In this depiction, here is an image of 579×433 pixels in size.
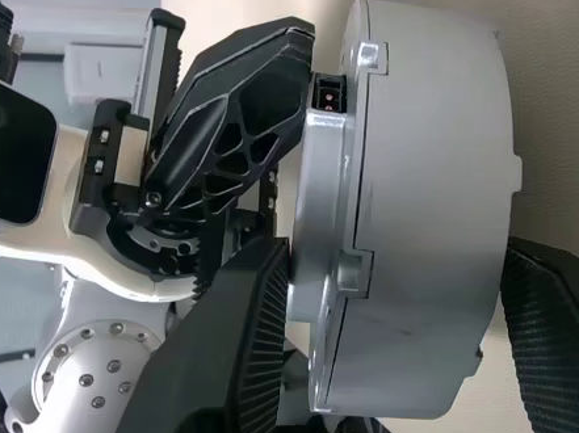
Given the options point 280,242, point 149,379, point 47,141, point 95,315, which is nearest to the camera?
point 149,379

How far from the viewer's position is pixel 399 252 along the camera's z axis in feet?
0.274

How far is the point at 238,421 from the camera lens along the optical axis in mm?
62

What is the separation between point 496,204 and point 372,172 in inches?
0.88

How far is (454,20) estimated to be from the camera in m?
0.096

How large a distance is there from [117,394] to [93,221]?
106 millimetres

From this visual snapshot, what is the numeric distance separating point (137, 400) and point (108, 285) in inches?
4.63

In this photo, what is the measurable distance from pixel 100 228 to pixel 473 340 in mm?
119

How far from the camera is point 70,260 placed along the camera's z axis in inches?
6.53

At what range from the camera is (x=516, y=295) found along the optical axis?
0.275ft

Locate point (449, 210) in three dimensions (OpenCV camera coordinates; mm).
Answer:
(26, -1, 83)

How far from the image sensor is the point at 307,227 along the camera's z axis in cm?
9.1

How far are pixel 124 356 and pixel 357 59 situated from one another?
0.191 m

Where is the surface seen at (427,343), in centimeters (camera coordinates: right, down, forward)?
(2.4, 2.2, 9.0)

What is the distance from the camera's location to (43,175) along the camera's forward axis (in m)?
0.154

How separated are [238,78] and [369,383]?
0.069 metres

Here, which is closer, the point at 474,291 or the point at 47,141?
the point at 474,291

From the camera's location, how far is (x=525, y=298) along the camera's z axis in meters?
0.080

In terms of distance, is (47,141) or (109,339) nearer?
(47,141)

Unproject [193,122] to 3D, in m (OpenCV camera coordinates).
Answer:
(-0.023, -0.023, 0.128)

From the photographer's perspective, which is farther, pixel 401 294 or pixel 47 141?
pixel 47 141

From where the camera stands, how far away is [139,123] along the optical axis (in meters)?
0.169

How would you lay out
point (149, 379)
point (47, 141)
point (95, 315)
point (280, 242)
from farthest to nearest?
point (95, 315)
point (47, 141)
point (280, 242)
point (149, 379)
